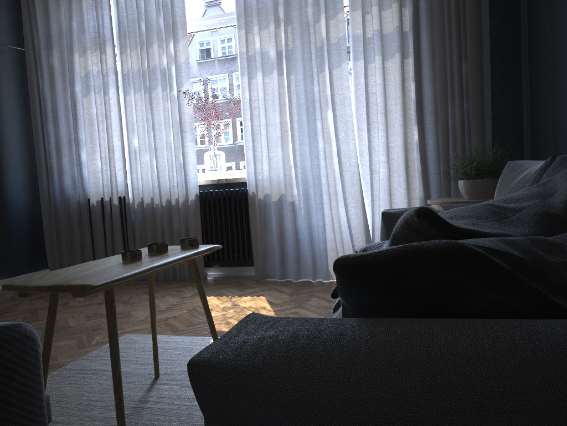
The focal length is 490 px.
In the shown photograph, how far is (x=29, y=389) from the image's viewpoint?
0.78 metres

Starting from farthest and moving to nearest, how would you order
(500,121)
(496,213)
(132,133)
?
(132,133) → (500,121) → (496,213)

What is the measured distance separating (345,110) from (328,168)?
44cm

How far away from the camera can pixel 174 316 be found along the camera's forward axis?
118 inches

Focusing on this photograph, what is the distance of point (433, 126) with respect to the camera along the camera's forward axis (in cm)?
349

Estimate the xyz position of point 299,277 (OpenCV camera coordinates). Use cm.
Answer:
(13, 44, 384)

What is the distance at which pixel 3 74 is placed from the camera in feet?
14.5

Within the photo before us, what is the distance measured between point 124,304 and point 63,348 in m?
0.91

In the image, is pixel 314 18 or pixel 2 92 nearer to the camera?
pixel 314 18

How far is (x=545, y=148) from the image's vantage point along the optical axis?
9.40 feet

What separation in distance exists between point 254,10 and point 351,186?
5.12 ft

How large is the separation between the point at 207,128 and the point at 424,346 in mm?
4119

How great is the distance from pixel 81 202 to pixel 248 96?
1.84 metres

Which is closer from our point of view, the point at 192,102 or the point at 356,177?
the point at 356,177

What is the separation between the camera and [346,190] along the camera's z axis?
3.63 m

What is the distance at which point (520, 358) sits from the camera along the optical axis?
1.51ft

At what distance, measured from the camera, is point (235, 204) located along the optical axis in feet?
13.3

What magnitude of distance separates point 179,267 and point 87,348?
5.56 ft

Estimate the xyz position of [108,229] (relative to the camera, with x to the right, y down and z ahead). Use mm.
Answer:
(-1555, 75, 4355)

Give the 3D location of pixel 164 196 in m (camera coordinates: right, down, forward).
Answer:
(-1.00, -0.21, 4.13)

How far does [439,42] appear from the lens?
3.38m

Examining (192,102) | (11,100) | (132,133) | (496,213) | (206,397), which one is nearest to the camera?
(206,397)

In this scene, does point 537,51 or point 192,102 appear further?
point 192,102
